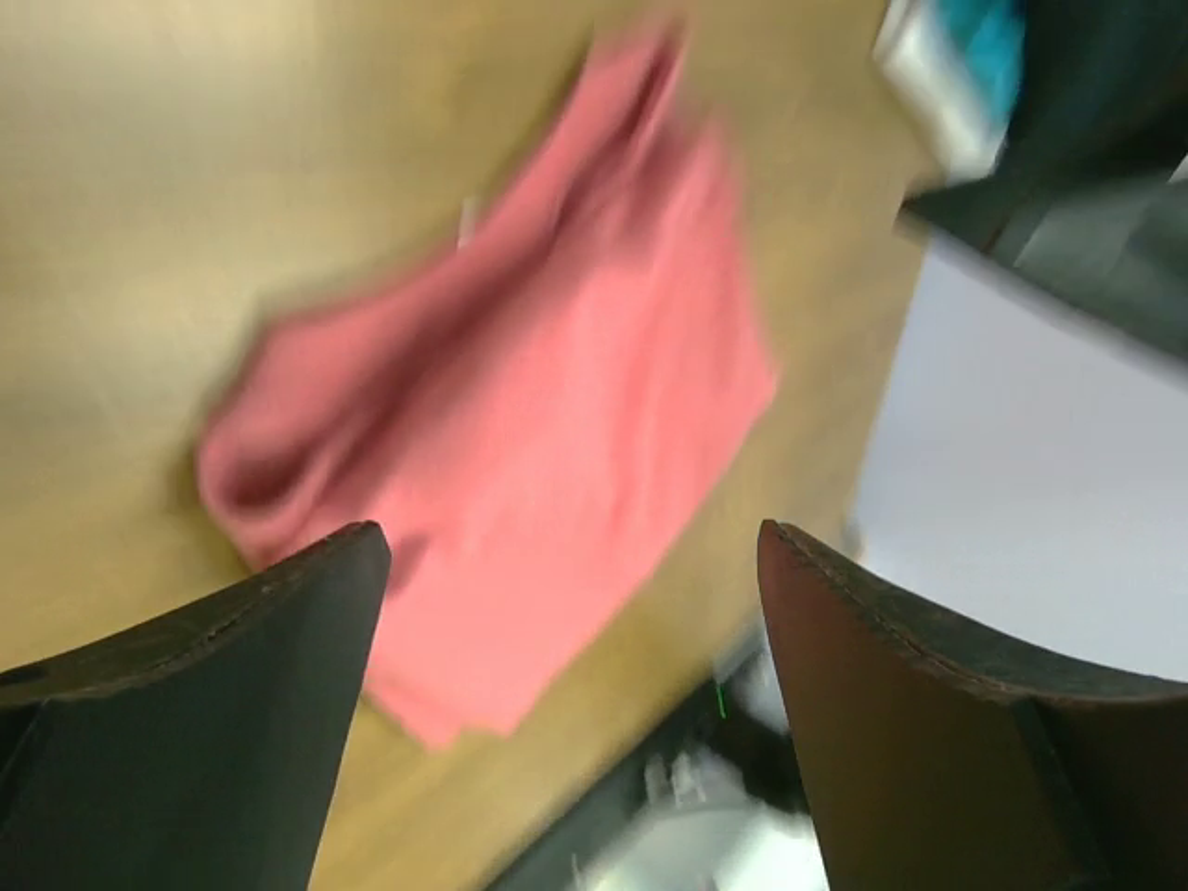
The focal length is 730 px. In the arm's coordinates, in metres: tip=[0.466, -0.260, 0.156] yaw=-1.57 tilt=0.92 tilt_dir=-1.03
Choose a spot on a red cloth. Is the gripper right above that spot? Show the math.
Red cloth: pixel (533, 403)
Going straight down, the gripper lands at: (282, 392)
Error right in the picture ≈ 0.070 m
Error up in the picture ≈ -0.016 m
Picture right, in the arm's axes = (cos(yaw), sin(yaw)) = (cos(-1.57), sin(-1.57)) = (0.001, -1.000)
Picture up, in the arm's axes = (-sin(yaw), cos(yaw)) = (1.000, 0.001)
Move = error right × picture right + error up × picture up = 0.070 × (0.001, -1.000) + (-0.016) × (1.000, 0.001) = (-0.016, -0.070) m
Goal = tip + move = (0.466, -0.260) + (-0.016, -0.070) = (0.450, -0.330) m
Length of the move = √((-0.016)² + (-0.070)²) = 0.072 m
Lined up (within 0.02 m)? 0.072 ≥ 0.02, so no
